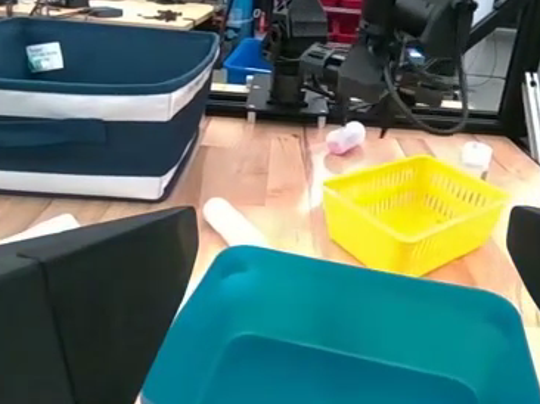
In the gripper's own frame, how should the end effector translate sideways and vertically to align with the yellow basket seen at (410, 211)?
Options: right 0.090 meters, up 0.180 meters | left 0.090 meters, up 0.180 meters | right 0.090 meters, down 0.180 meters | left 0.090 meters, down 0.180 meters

right 0.090 meters, down 0.180 meters

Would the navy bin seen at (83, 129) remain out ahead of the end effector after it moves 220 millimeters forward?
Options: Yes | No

Yes

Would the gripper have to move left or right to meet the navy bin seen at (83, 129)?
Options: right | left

left

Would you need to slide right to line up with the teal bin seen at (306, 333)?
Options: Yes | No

No

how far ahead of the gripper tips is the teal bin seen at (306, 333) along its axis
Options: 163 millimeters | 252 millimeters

163 millimeters

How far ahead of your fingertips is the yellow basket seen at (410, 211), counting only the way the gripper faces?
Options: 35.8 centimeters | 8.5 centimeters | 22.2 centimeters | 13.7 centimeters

35.8 centimeters

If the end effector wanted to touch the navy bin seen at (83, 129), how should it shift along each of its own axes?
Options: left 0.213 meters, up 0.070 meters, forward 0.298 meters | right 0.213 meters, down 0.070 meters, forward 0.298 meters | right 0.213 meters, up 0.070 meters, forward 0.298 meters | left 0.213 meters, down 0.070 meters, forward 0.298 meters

left 0.213 meters, down 0.070 meters, forward 0.298 meters

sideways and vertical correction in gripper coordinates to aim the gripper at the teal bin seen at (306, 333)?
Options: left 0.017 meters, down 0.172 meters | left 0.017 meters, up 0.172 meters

left 0.017 meters, down 0.172 meters

